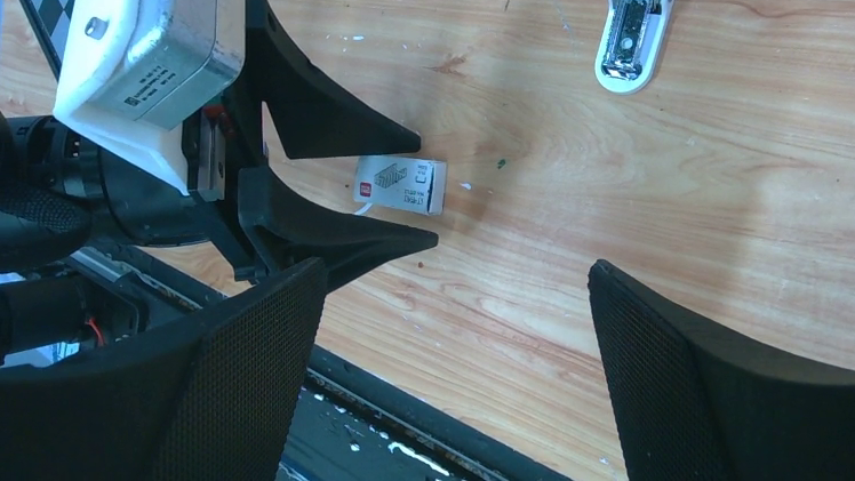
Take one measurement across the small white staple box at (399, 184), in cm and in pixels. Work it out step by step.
Actual size ≈ 3.0 cm
Opposite edges: (396, 208), (404, 158)
Apparent size = √((404 − 396)² + (208 − 158)²) = 51 px
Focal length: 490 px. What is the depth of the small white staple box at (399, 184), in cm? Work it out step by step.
Depth = focal length × actual size / apparent size = 490 × 3.0 / 51 = 28.8 cm
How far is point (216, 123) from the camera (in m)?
0.182
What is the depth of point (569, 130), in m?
0.258
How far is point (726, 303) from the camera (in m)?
0.226
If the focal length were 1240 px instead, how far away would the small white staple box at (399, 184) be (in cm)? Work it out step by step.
Depth = focal length × actual size / apparent size = 1240 × 3.0 / 51 = 72.9 cm
